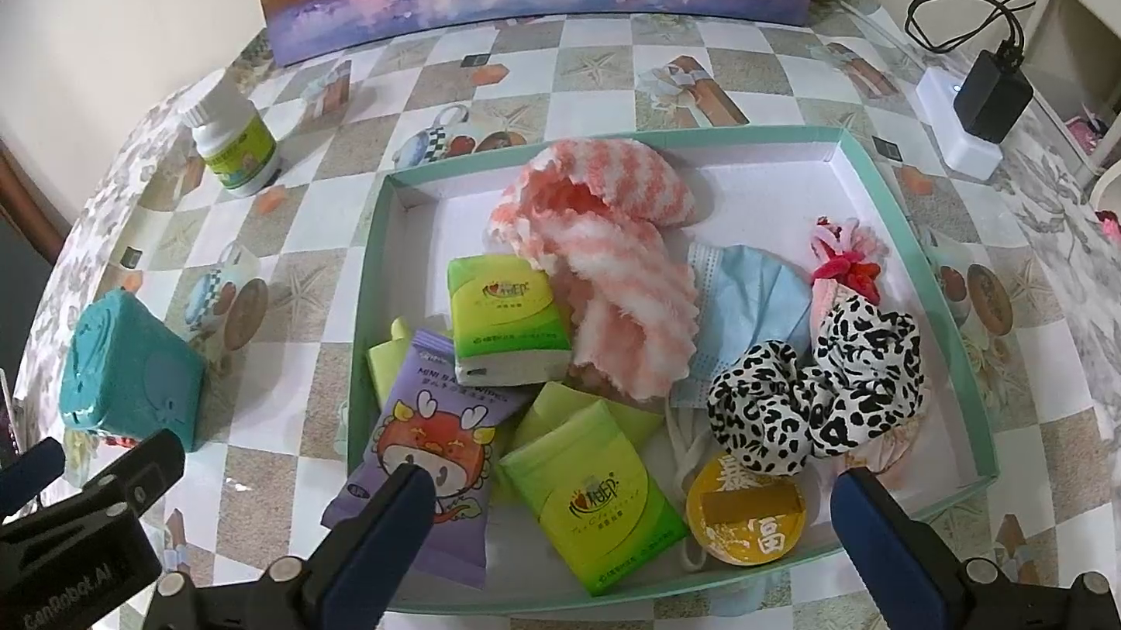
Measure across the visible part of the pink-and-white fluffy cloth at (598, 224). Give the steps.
Actual span ~ 10.8 cm
Edges: (549, 147), (688, 366)
Span in the image = sqrt((688 - 549)**2 + (366 - 147)**2) = 259 px
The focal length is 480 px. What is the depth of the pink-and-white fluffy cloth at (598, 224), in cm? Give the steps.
Distance from the camera = focal length * actual span / span in the image = 480 * 10.8 / 259 = 20.0 cm
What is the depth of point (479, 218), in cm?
26.3
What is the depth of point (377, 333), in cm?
22.0
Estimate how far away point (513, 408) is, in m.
0.188
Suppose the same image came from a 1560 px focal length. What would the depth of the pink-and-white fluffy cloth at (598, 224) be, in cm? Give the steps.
Distance from the camera = focal length * actual span / span in the image = 1560 * 10.8 / 259 = 65.1 cm
